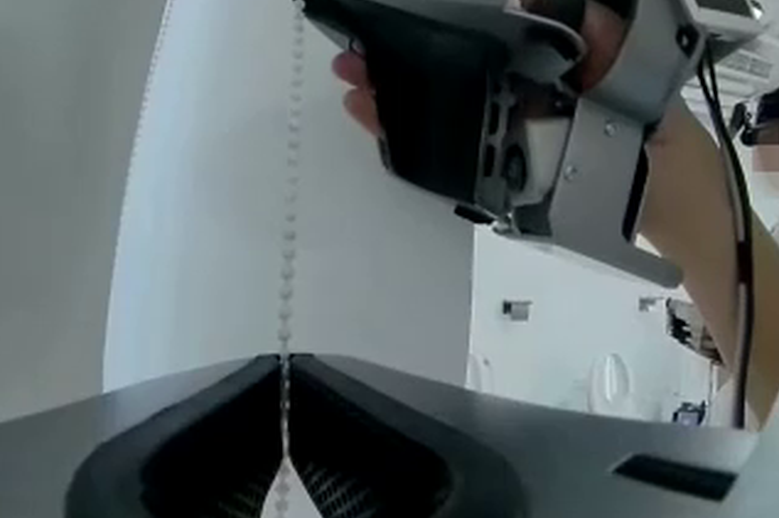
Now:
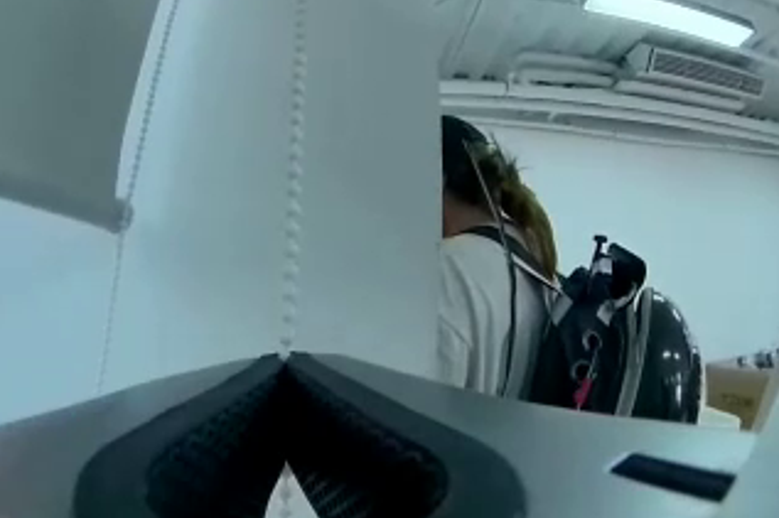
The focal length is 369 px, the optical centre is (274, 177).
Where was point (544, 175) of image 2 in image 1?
hidden
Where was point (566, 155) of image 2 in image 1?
hidden
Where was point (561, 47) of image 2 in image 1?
hidden
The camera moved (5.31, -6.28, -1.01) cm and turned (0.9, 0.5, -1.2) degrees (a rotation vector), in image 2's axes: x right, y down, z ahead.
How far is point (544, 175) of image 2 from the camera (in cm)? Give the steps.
Match in image 1: hidden, so can't triangulate
Depth by eye ≈ 243.2 cm
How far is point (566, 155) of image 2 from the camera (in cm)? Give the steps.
Match in image 1: hidden, so can't triangulate
Depth by eye ≈ 243.1 cm
